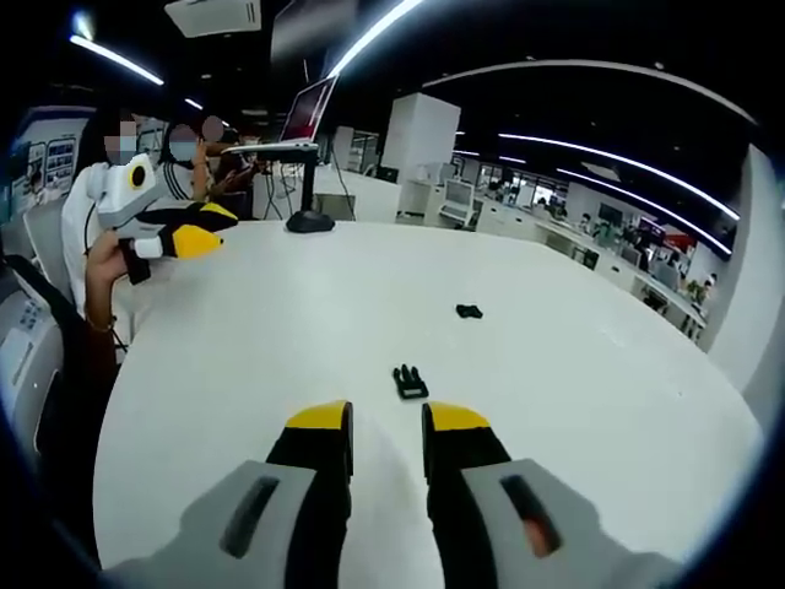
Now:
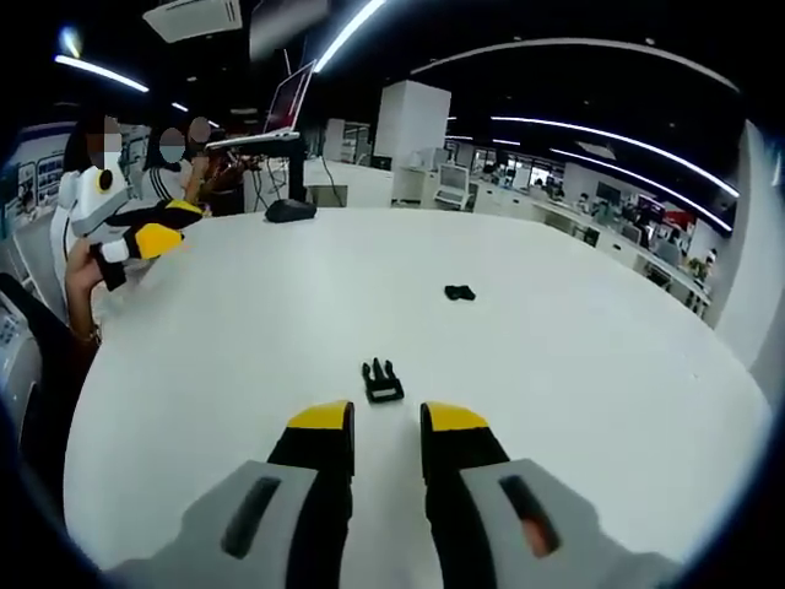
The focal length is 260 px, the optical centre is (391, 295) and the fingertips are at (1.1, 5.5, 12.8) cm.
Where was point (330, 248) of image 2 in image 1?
[347, 261]
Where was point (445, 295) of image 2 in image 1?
[456, 313]
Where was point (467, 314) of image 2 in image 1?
[476, 331]
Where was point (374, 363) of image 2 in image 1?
[403, 368]
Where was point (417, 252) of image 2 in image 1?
[430, 271]
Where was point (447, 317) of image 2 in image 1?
[456, 333]
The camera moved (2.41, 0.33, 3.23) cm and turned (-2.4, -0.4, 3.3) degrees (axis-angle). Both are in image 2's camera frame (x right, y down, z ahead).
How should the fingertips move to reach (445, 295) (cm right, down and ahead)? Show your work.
In image 1: (456, 313)
Lens distortion: too large to triangulate
Depth ≈ 26.2 cm
Right of the camera = (x - centre x) · depth / focal length = (445 - 391) · 26.2 / 260 = 5.4 cm
Down from the camera = (y - centre y) · depth / focal length = (295 - 295) · 26.2 / 260 = 0.0 cm
Offset = (right, down, depth) - fingertips = (5.4, 0.0, 26.2) - (1.1, 5.5, 12.8) = (4.3, -5.5, 13.4) cm
Is that point where the fingertips would close? no
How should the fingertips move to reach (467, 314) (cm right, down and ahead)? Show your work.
In image 1: (476, 331)
Lens distortion: too large to triangulate
Depth ≈ 23.4 cm
Right of the camera ≈ 7.1 cm
Down from the camera ≈ 1.8 cm
Offset = (right, down, depth) - fingertips = (7.1, 1.8, 23.4) - (1.1, 5.5, 12.8) = (6.0, -3.7, 10.6) cm
Is that point where the fingertips would close? no
